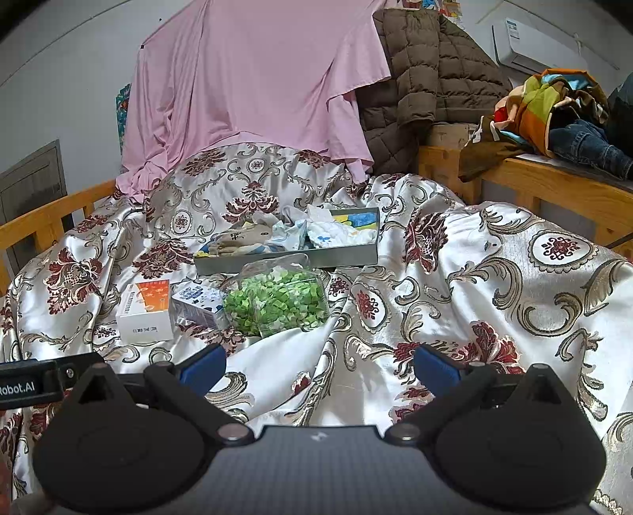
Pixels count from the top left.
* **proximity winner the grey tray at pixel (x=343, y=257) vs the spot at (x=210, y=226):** The grey tray at pixel (x=343, y=257)
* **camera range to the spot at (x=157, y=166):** 103.6 cm
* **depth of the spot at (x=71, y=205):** 65.4 cm
